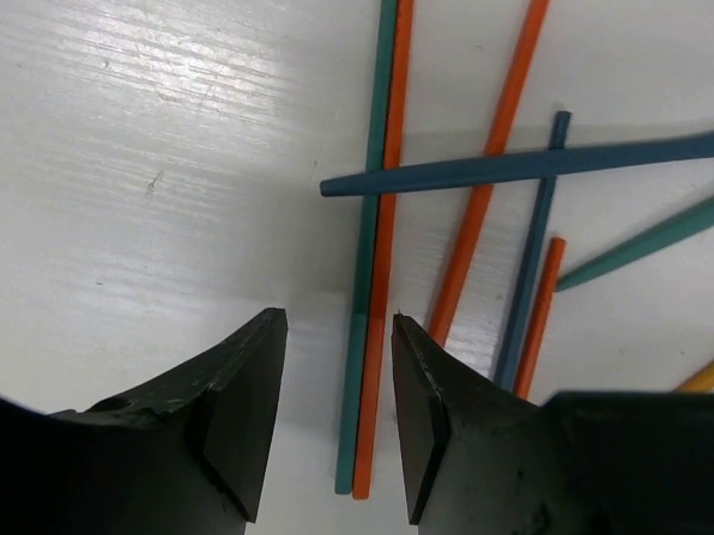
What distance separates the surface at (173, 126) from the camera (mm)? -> The surface at (173, 126) sits 139 millimeters from the camera.
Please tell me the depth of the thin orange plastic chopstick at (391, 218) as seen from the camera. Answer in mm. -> The depth of the thin orange plastic chopstick at (391, 218) is 150 millimeters.
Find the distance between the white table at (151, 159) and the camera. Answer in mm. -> In camera coordinates, the white table at (151, 159) has a depth of 141 millimeters.
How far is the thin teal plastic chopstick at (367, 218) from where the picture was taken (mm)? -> The picture puts the thin teal plastic chopstick at (367, 218) at a depth of 150 millimeters.
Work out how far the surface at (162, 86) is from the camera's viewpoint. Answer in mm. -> In this image, the depth of the surface at (162, 86) is roughly 135 millimeters.
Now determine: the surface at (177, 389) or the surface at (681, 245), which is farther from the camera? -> Comparing the surface at (681, 245) and the surface at (177, 389), the more distant object is the surface at (681, 245).
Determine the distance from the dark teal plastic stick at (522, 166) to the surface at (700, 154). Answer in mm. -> Measured point to point, the dark teal plastic stick at (522, 166) and the surface at (700, 154) are 58 millimeters apart.
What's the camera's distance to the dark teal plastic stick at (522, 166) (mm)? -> From where the picture was taken, the dark teal plastic stick at (522, 166) is about 141 millimeters away.
